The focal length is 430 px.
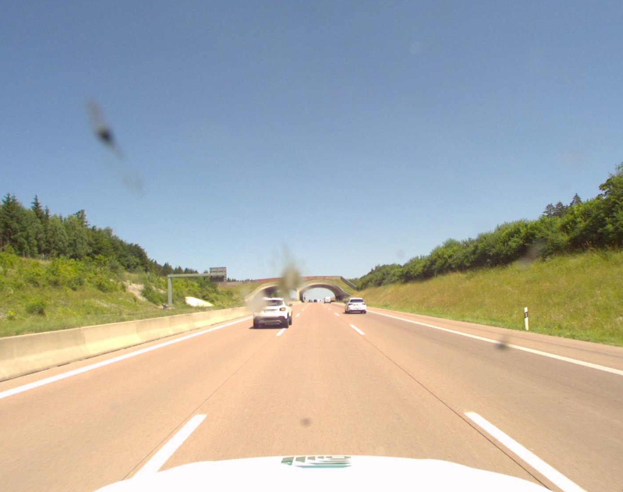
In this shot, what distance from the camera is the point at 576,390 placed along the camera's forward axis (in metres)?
6.52

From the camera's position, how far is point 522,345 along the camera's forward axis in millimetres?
12530

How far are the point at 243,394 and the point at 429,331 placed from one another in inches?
509

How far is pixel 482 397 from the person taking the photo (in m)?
6.16

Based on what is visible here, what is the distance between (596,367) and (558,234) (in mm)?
30856

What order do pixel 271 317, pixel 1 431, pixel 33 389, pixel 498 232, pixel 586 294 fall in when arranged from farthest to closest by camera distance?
pixel 498 232
pixel 586 294
pixel 271 317
pixel 33 389
pixel 1 431

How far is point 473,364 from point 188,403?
6134 millimetres

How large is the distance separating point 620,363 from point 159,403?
30.7 feet

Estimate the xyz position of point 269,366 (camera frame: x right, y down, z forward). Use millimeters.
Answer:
(-933, 2660, 9328)

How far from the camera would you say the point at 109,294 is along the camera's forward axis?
71885mm

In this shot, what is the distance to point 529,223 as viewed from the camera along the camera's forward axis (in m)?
44.0

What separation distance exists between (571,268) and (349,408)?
2902 centimetres

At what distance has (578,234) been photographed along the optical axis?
33.0 metres

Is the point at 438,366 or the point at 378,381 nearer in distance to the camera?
the point at 378,381

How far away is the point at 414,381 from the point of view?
24.3ft

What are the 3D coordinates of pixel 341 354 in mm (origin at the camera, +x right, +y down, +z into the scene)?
(786, 2853, 11130)

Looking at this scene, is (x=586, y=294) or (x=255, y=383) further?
(x=586, y=294)

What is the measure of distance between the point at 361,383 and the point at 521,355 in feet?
17.1

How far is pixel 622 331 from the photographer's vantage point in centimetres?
1569

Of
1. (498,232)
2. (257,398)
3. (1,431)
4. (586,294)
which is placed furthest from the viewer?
(498,232)

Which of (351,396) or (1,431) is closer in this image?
(1,431)

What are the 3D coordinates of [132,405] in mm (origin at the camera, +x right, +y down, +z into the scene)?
(-2587, 2285, 5989)

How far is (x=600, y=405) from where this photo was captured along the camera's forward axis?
5586 millimetres
